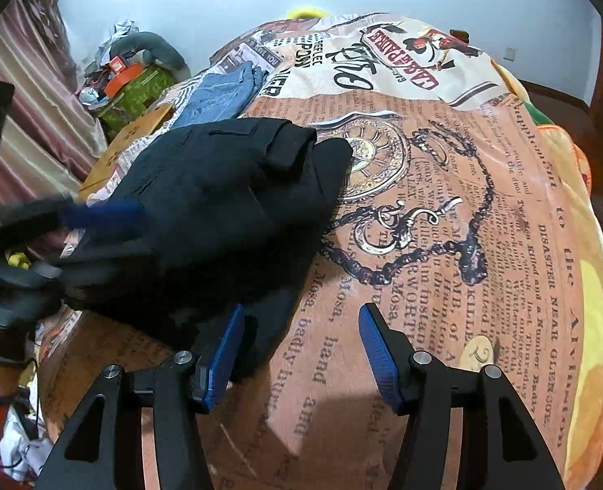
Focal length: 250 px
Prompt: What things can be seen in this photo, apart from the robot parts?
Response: There is a printed bedspread, a folded black garment, a folded blue denim garment, a green container full of items, a flat brown item and a shiny curtain.

Prompt: Please give distance of the folded pants @ (x=224, y=205) from the bedspread @ (x=450, y=263). Give it in cm. Round it. Leave out the unit.
Response: 14

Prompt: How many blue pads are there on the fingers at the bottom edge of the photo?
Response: There are two blue pads on the fingers at the bottom edge.

Prompt: What's farther from the viewpoint: the bedspread @ (x=450, y=263) or the point at (x=222, y=321)?
Response: bedspread @ (x=450, y=263)

Prompt: As seen in the photo, which lies farther from the camera: the folded pants @ (x=224, y=205) or the point at (x=129, y=157)?
Response: point at (x=129, y=157)

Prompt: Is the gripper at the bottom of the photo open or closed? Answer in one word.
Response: Open

